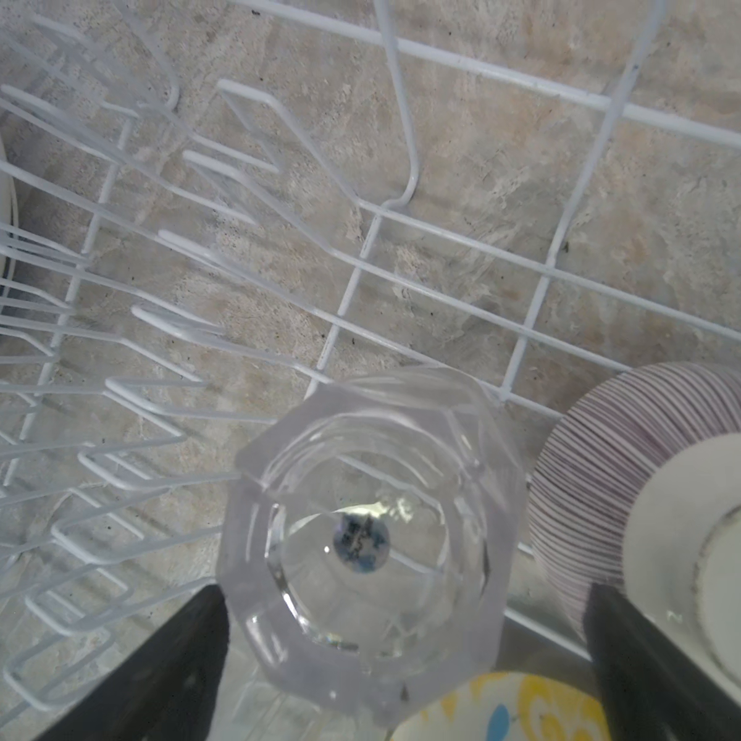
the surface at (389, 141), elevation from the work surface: 0 in
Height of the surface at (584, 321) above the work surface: 0 in
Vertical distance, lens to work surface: 8 in
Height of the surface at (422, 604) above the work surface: 4 in
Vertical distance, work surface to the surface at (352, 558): 4 in
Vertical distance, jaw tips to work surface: 4 in
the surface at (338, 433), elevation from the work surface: 4 in
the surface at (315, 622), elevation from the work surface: 4 in
